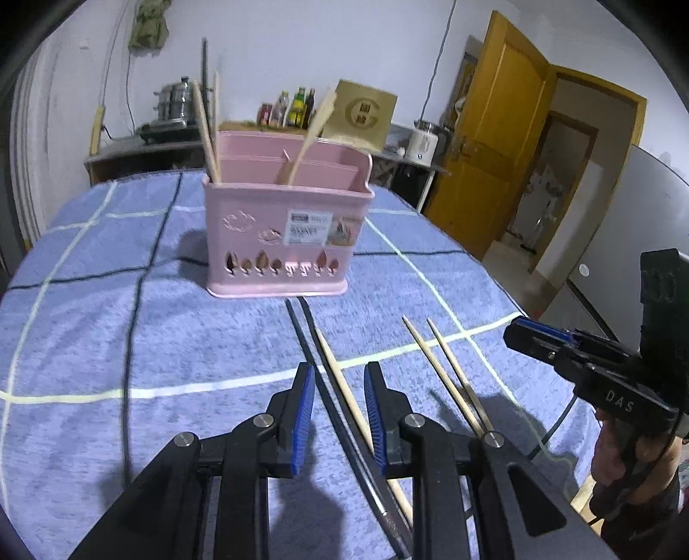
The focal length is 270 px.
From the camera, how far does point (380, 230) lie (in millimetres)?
422

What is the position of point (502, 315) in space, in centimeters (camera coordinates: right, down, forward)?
(22.7, 2.0, 32.4)

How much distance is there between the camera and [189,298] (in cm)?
21.7

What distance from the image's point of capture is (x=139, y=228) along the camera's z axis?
0.920 feet

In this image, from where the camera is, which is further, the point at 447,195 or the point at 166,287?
the point at 447,195

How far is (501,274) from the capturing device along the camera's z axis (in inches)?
87.02

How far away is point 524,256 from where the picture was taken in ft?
9.598

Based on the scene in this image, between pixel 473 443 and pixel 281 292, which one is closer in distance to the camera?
pixel 473 443

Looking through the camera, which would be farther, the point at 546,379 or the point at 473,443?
the point at 546,379

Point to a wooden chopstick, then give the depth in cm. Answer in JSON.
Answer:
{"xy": [340, 379], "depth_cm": 19.8}

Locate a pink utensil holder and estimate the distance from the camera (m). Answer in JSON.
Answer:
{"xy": [284, 233], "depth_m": 0.215}

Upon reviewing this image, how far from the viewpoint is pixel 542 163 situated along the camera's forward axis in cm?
240.6

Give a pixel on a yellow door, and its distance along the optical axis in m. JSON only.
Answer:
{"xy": [500, 129], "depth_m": 1.186}

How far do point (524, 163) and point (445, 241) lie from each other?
176.9cm

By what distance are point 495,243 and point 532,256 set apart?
885 mm

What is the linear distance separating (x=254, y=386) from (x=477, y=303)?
0.977 ft

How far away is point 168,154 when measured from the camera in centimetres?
88.7

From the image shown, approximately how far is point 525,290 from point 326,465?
2.666 m

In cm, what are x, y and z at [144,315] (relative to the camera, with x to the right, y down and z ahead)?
(-17.4, 1.2, 18.7)

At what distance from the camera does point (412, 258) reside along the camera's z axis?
374 mm

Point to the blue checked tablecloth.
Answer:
(108, 310)
